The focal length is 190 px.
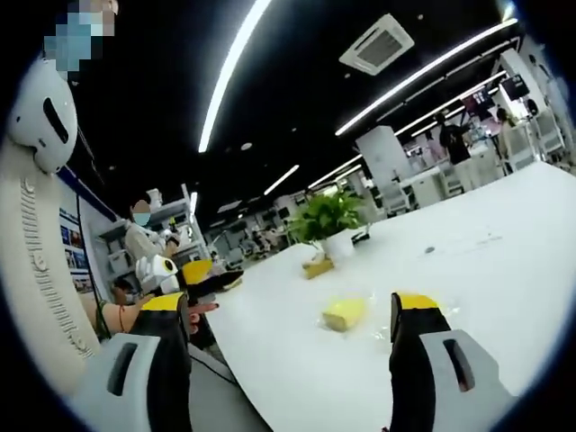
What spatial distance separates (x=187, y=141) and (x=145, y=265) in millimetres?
2901

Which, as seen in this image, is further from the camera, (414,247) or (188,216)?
(188,216)

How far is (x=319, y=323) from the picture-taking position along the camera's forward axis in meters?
0.413

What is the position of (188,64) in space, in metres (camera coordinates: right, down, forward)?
(-1.015, -1.502, 1.272)

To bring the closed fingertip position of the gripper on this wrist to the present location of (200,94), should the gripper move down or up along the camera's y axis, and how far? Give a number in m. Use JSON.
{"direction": "up", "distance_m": 1.477}

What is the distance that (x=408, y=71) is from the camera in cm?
226.6

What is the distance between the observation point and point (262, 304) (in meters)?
0.709

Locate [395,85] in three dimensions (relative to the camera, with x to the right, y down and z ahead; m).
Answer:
(2.113, -2.525, 2.709)

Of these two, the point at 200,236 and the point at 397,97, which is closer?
the point at 200,236

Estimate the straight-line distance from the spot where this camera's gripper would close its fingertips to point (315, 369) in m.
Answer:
0.263

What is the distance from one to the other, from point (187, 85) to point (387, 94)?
3.629 m

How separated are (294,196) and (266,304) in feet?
16.180

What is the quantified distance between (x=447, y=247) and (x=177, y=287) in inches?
25.65

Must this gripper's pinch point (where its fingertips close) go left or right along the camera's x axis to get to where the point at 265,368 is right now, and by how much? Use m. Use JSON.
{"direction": "left", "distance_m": 0.062}

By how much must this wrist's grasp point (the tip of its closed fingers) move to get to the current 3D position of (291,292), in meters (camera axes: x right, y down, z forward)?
(-0.003, 0.266, 0.590)

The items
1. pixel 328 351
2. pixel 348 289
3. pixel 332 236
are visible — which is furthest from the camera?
pixel 332 236

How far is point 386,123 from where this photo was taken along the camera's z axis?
4.978 m

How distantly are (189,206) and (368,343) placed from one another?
247.2cm

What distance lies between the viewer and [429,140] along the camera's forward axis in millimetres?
3626

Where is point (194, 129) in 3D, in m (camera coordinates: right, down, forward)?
(-1.382, -1.230, 2.350)

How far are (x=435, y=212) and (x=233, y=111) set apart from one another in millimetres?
2691

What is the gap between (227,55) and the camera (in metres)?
1.278

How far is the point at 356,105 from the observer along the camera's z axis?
323.9cm

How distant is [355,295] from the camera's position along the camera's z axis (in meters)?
0.471

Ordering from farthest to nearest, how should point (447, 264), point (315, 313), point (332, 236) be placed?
point (332, 236) → point (315, 313) → point (447, 264)

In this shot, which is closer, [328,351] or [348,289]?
[328,351]

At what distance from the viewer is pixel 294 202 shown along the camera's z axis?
18.227 ft
